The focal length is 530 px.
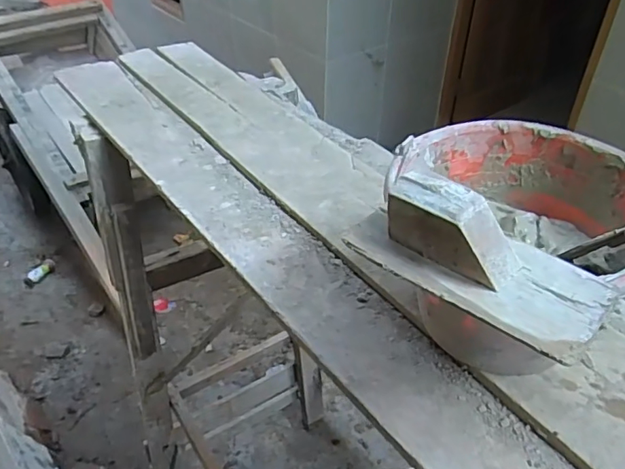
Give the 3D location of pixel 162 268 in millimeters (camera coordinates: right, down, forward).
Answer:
(-327, 75, 1181)

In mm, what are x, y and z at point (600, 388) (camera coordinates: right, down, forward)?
(261, 139, 458)

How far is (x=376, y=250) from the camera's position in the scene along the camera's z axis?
1.226ft

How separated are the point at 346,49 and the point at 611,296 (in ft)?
7.642

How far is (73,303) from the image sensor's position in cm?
232.8

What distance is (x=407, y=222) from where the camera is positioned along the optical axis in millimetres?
363

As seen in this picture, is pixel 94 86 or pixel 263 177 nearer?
pixel 263 177

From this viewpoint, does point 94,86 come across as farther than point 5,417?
No

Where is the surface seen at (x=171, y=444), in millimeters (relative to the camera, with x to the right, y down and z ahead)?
(-377, 566, 1446)

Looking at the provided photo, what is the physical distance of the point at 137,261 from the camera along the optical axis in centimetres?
105.2

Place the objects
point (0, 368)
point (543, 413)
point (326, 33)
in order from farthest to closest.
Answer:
1. point (326, 33)
2. point (0, 368)
3. point (543, 413)

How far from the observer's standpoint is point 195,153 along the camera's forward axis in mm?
830

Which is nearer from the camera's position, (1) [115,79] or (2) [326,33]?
(1) [115,79]

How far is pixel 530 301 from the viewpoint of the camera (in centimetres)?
33.0

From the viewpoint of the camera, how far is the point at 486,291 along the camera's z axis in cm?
33.9

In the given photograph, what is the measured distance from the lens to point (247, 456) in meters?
1.784

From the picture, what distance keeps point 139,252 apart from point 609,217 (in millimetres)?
838

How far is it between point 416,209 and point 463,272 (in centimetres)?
5.3

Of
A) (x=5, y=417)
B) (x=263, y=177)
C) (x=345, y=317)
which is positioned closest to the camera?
(x=345, y=317)

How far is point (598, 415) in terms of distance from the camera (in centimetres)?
43.8

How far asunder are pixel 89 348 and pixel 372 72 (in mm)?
1807

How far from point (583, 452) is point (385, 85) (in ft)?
8.235

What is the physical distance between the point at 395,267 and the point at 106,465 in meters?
1.746
